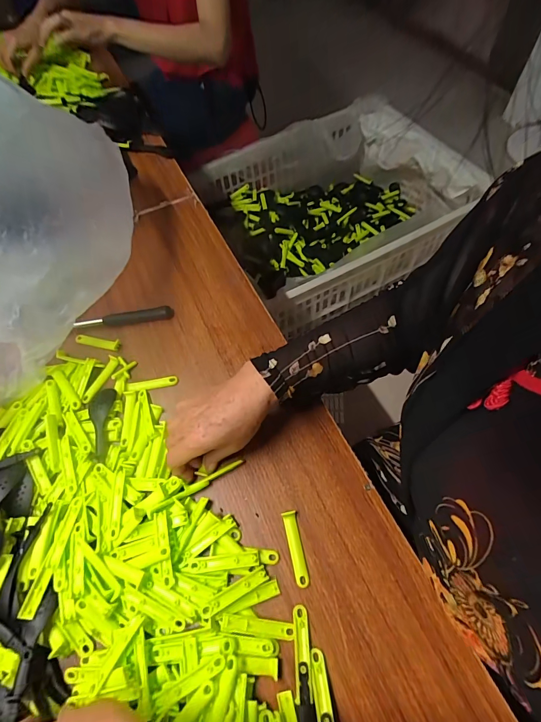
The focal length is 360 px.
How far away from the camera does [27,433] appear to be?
1.610 feet

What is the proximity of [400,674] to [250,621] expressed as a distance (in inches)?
5.99

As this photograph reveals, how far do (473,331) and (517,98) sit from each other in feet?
7.308

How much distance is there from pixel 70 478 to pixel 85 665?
0.631ft

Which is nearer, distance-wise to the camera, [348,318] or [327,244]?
[348,318]

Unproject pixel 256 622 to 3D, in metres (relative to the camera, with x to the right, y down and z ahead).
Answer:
(-0.015, 0.269, 0.374)

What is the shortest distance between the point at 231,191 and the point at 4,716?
1311 mm

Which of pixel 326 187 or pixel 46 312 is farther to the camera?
pixel 326 187

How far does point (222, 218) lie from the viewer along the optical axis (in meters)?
1.224

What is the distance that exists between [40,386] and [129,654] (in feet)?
1.178

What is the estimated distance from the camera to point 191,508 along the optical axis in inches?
16.96

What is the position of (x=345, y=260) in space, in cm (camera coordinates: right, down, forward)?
(20.5, -27.4, 98.7)

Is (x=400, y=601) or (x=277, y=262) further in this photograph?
(x=277, y=262)

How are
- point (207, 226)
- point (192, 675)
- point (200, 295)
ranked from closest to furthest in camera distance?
point (192, 675) → point (200, 295) → point (207, 226)

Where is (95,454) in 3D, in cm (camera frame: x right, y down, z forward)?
(-22.7, 12.1, 47.0)

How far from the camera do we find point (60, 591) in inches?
15.32

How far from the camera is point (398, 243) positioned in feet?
3.236

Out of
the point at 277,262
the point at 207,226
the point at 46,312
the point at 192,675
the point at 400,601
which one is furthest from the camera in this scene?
the point at 277,262

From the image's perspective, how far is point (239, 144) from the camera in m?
1.136

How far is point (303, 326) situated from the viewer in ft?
3.555

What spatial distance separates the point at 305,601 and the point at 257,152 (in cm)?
122.6

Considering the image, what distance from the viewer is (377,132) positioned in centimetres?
122.4

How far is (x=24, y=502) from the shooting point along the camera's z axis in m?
0.445
